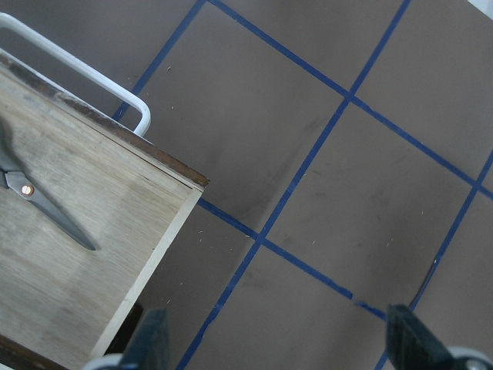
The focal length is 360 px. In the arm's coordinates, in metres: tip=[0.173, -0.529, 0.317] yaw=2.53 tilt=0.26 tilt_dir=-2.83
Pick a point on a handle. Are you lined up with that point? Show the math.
Handle: pixel (9, 22)
Going straight down, the gripper lands at: (221, 254)
Error right in the image ≈ -0.190 m
Error up in the image ≈ 0.215 m
Image right, in the arm's axes = (cos(yaw), sin(yaw)) = (cos(2.53), sin(2.53)) = (-0.819, 0.574)
Image up, in the arm's axes = (-sin(yaw), cos(yaw)) = (-0.574, -0.819)
Move = error right × image right + error up × image up = -0.190 × (-0.819, 0.574) + 0.215 × (-0.574, -0.819) = (0.032, -0.285) m
Goal = tip + move = (0.173, -0.529) + (0.032, -0.285) = (0.205, -0.814) m
Distance to move = √(0.032² + (-0.285)²) = 0.287 m
Lined up (within 0.02 m)? 0.287 ≥ 0.02, so no
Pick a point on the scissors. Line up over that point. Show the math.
Scissors: pixel (12, 177)
Going straight down, the gripper lands at: (221, 254)
Error right in the image ≈ -0.195 m
Error up in the image ≈ 0.086 m
Image right, in the arm's axes = (cos(yaw), sin(yaw)) = (cos(2.53), sin(2.53)) = (-0.819, 0.574)
Image up, in the arm's axes = (-sin(yaw), cos(yaw)) = (-0.574, -0.819)
Move = error right × image right + error up × image up = -0.195 × (-0.819, 0.574) + 0.086 × (-0.574, -0.819) = (0.110, -0.182) m
Goal = tip + move = (0.173, -0.529) + (0.110, -0.182) = (0.283, -0.711) m
Distance to move = √(0.110² + (-0.182)²) = 0.213 m
Lined up already (within 0.02 m)? 0.213 ≥ 0.02, so no
